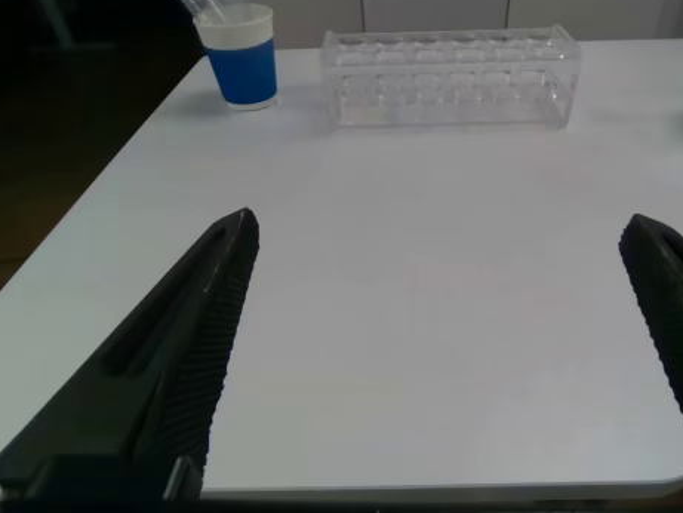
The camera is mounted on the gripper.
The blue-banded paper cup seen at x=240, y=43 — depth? 46.6 centimetres.
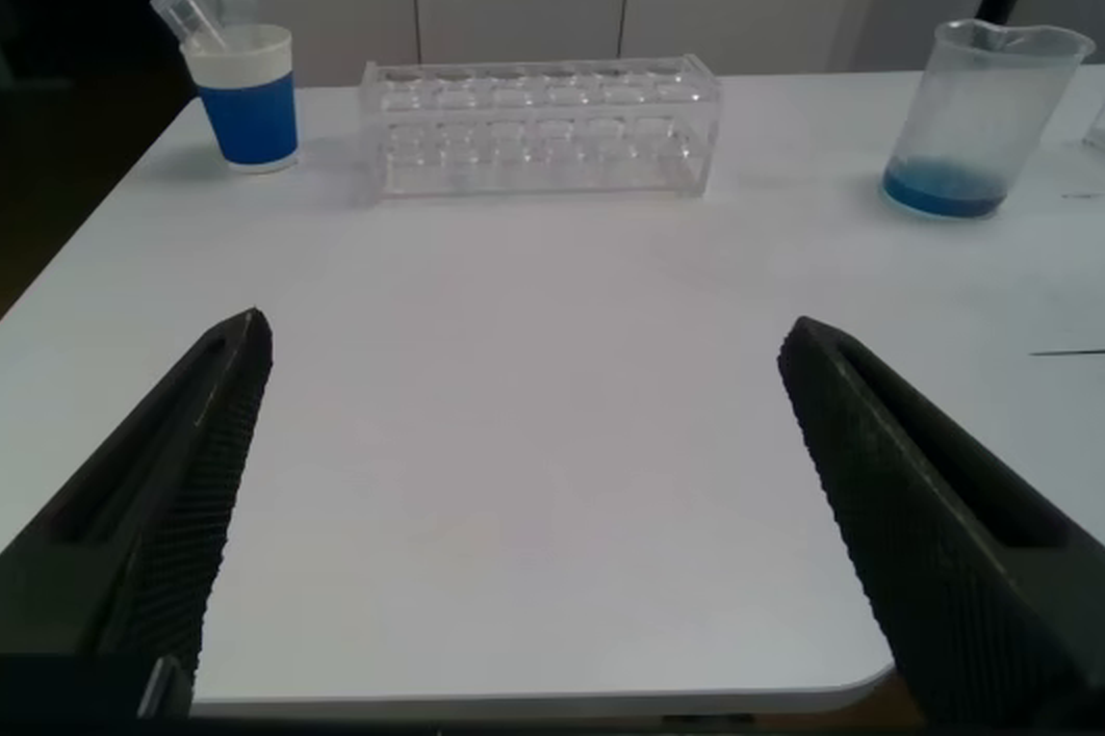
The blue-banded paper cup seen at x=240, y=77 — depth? 46.6 centimetres.
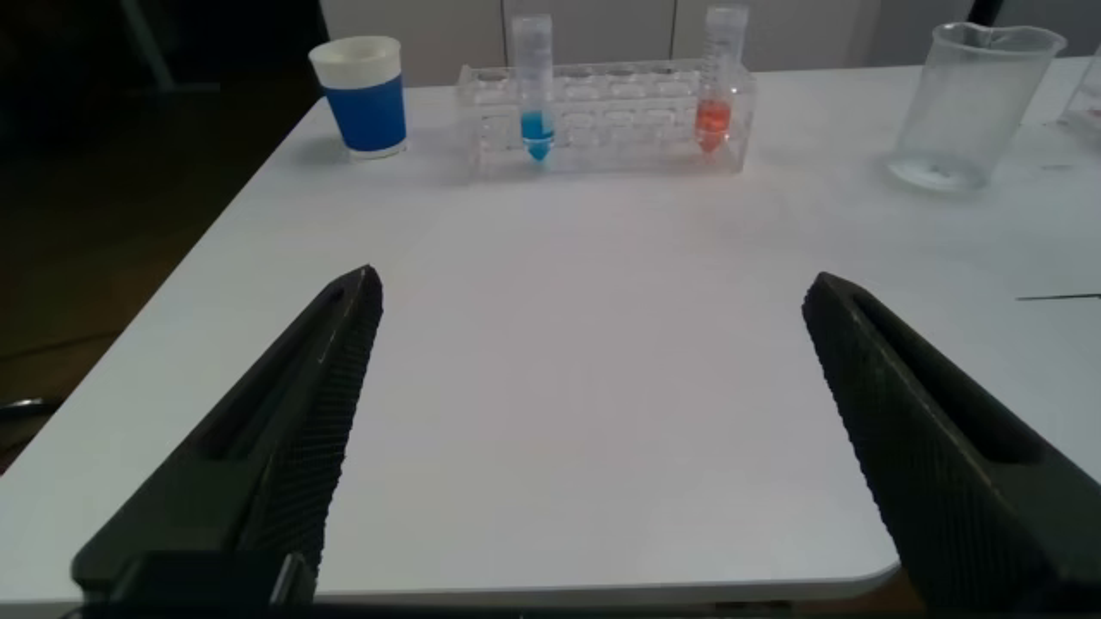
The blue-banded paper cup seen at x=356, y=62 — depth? 45.8 centimetres.
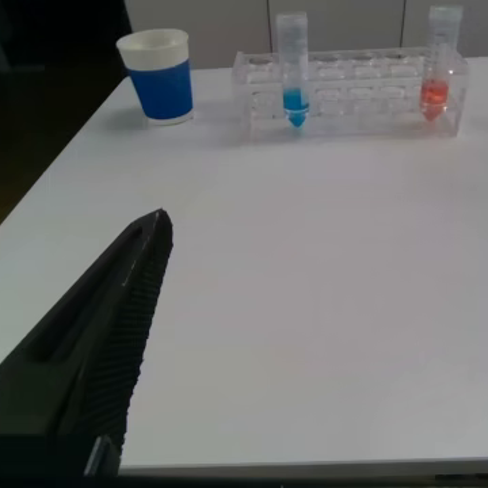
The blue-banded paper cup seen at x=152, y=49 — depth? 45.7 centimetres.
